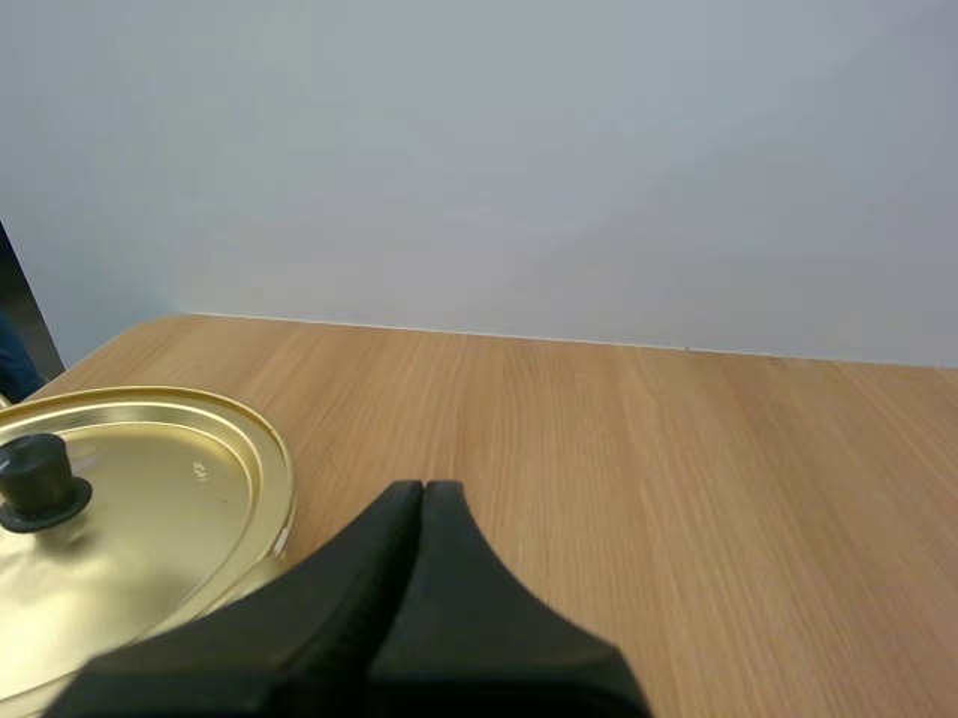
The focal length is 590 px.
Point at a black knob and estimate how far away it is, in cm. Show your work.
Pixel: (36, 482)
Endpoints: (46, 433), (46, 528)
Size in pixels = 528 - 433 = 95 px
Real size ≈ 3.5 cm
Distance from the camera = focal length * real size / size in pixels = 590 * 3.5 / 95 = 21.7 cm
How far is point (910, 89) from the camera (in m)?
0.388
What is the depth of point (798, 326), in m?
0.481
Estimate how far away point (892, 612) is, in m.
0.272
